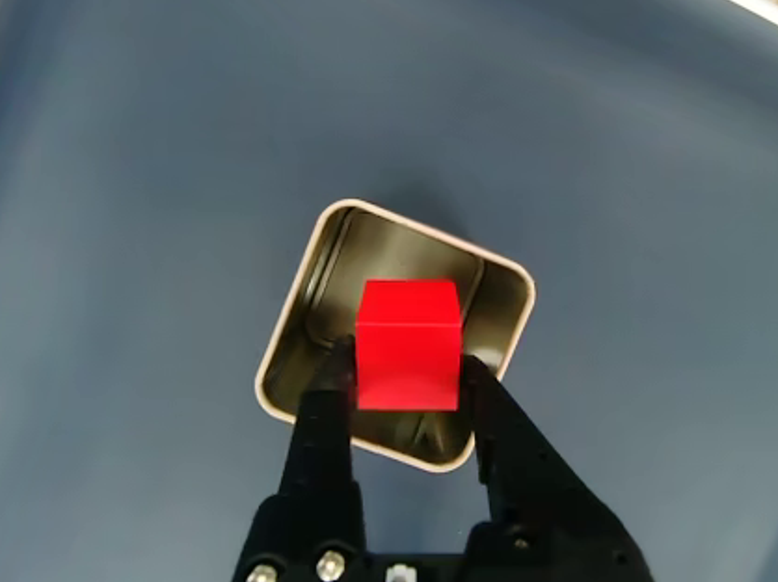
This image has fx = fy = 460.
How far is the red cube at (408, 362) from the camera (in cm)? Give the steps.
Physical span ≈ 4.3 cm
Opposite edges: (408, 279), (408, 411)
Span in pixels = 411 - 279 = 132 px
Distance from the camera = focal length × physical span / span in pixels = 460 × 4.3 / 132 = 15.0 cm
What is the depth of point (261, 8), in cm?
23.7
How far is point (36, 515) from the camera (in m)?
0.235
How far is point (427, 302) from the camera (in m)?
0.150
